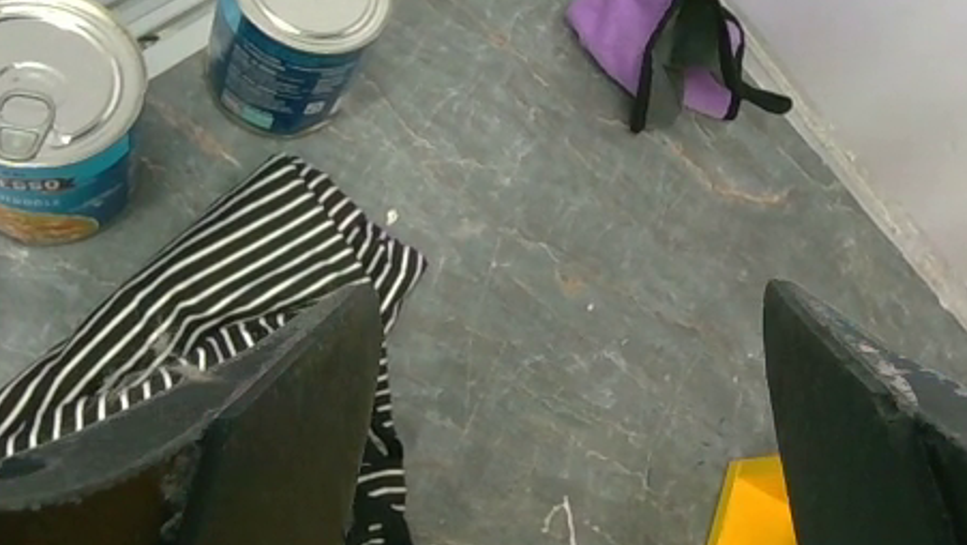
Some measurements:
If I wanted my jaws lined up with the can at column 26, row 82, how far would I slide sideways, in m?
0.226 metres left
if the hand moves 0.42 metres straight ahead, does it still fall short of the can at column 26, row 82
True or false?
false
